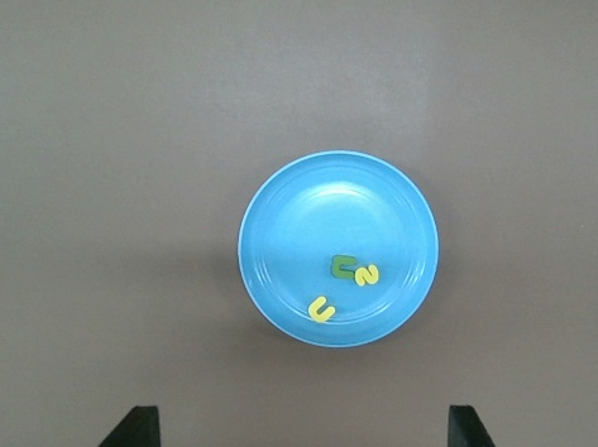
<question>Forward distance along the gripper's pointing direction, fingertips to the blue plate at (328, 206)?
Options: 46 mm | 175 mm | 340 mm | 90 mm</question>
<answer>340 mm</answer>
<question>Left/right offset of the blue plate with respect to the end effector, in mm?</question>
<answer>1 mm right</answer>
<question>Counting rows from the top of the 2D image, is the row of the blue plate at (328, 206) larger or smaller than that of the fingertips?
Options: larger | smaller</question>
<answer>smaller</answer>
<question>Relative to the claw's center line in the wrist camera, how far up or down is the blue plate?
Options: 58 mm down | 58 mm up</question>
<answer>58 mm up</answer>
